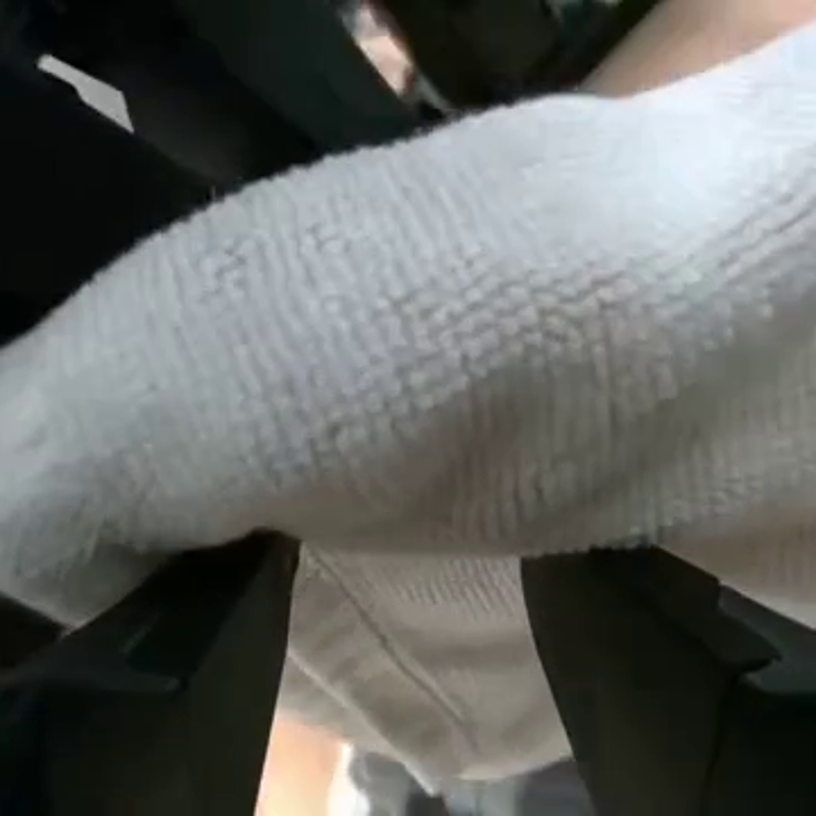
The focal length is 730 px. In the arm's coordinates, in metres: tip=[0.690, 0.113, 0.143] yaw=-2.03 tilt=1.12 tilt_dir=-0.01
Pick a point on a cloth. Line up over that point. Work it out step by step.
Cloth: pixel (663, 318)
Going straight down, the gripper lands at: (410, 532)
Gap right in the image: about 0.048 m
Gap up in the image: about -0.002 m
Image right, in the arm's axes = (cos(yaw), sin(yaw)) = (cos(-2.03), sin(-2.03)) = (-0.443, -0.896)
Image up, in the arm's axes = (-sin(yaw), cos(yaw)) = (0.896, -0.443)
Move = gap right * image right + gap up * image up = 0.048 * (-0.443, -0.896) + (-0.002) * (0.896, -0.443) = (-0.023, -0.042) m
New position = tip + move = (0.690, 0.113) + (-0.023, -0.042) = (0.667, 0.071) m
Distance to move = sqrt((-0.023)^2 + (-0.042)^2) = 0.048 m
Lined up before the move (within 0.02 m)? 0.048 >= 0.02, so no
